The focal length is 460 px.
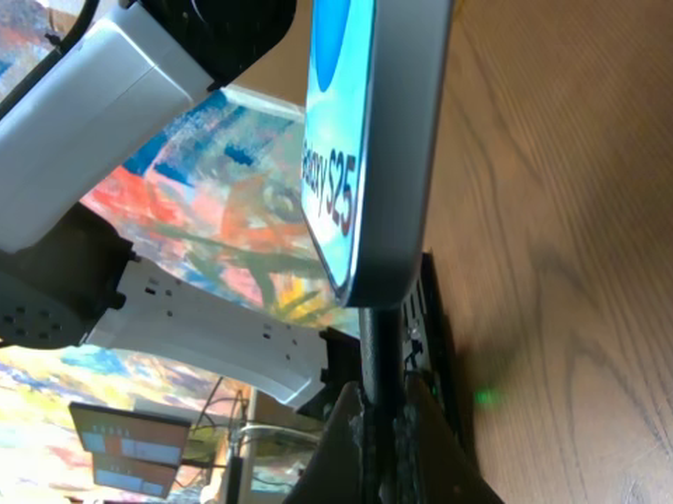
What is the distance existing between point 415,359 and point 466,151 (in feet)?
0.92

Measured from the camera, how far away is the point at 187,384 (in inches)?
71.35

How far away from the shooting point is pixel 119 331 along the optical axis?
0.36 metres

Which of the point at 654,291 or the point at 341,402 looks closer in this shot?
the point at 341,402

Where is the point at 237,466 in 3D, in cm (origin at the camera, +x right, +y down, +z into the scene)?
(-30.9, 68.1, 146.1)

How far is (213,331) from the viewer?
15.71 inches

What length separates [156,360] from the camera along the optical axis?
1.67 metres

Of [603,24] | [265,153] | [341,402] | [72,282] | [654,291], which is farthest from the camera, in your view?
[265,153]

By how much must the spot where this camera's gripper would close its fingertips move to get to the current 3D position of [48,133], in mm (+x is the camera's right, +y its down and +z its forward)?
(-158, -97, 154)

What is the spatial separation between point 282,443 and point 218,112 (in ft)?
3.59

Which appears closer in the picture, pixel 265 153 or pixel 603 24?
pixel 603 24

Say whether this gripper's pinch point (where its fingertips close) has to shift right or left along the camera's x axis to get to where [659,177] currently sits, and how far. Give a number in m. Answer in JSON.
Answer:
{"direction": "right", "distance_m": 0.227}

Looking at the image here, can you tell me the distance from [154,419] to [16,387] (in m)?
0.74

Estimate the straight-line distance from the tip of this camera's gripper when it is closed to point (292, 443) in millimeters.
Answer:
1540

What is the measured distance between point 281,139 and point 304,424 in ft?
3.29

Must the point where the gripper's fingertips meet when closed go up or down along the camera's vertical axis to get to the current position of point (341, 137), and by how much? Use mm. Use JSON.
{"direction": "up", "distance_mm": 49}

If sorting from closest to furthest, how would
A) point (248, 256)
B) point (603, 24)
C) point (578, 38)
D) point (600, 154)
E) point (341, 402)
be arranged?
point (341, 402) < point (600, 154) < point (603, 24) < point (578, 38) < point (248, 256)

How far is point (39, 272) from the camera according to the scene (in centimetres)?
31.8

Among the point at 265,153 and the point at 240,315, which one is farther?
the point at 265,153

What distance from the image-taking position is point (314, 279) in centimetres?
128.4

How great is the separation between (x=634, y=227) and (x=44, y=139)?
38.5 centimetres

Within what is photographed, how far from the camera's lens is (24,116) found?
0.24m

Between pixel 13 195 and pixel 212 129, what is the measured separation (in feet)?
2.19

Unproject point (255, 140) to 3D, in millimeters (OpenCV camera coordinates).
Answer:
(-160, -224, 927)

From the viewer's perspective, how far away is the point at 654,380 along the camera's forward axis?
0.931ft

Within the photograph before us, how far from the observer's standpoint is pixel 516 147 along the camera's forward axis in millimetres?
485

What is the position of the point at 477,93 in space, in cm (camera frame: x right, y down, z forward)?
(19.0, -21.3, 59.6)
